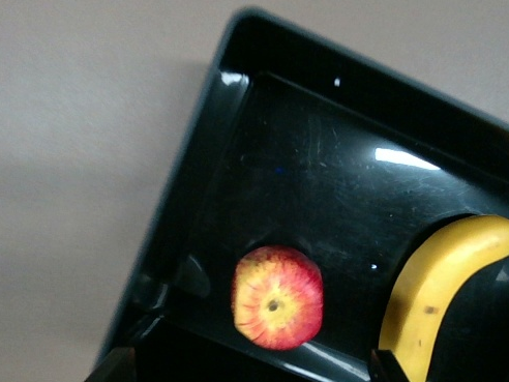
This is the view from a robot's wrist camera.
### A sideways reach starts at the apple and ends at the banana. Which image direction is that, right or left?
right

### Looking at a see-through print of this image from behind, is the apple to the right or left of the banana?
right

